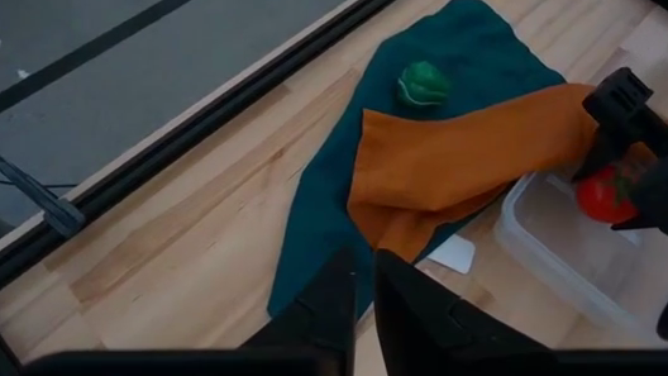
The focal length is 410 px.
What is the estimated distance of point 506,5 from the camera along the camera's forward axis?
0.562 metres

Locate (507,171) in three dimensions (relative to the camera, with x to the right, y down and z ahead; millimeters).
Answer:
(156, -15, 369)

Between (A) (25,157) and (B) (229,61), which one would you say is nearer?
(A) (25,157)

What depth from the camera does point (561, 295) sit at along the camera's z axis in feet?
1.311

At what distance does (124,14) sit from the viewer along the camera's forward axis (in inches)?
61.52

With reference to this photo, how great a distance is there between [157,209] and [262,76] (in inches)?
7.16

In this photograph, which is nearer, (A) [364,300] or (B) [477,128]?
(A) [364,300]

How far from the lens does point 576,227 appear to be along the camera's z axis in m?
0.432

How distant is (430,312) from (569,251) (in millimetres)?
419

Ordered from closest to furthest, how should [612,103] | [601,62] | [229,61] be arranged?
[612,103] → [601,62] → [229,61]

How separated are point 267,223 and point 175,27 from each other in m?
1.436

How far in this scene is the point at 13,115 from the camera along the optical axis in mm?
1340

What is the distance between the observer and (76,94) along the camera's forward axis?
1397mm

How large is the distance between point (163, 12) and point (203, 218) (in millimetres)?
1487

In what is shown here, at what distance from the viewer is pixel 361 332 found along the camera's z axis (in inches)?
14.38

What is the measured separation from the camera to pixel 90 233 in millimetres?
375

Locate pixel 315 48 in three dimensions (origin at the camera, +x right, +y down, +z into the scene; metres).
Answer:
(-0.022, -0.162, 0.483)

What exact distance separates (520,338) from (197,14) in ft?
5.824

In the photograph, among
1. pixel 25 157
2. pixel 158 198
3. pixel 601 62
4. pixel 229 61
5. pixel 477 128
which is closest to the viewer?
pixel 158 198

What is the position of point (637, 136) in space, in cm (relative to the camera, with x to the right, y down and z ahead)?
(24.2, -4.1, 33.0)

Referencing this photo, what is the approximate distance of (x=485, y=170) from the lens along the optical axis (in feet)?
1.241

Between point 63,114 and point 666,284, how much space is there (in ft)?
5.258

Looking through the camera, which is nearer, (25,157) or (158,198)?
(158,198)
